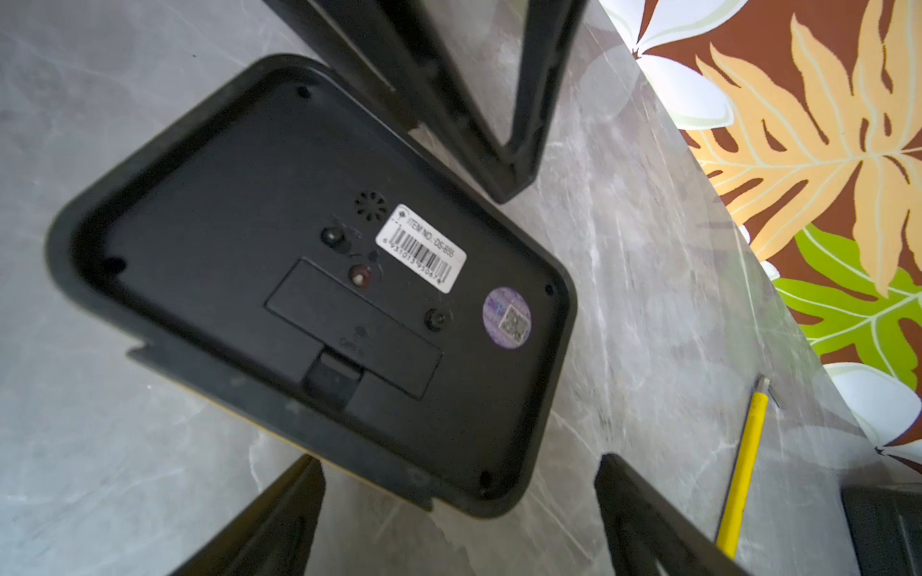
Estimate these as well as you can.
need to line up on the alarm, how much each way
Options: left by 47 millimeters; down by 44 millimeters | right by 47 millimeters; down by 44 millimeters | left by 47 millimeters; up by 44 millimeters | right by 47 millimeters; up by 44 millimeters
left by 47 millimeters; up by 44 millimeters
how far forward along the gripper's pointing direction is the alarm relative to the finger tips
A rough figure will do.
28 millimeters.
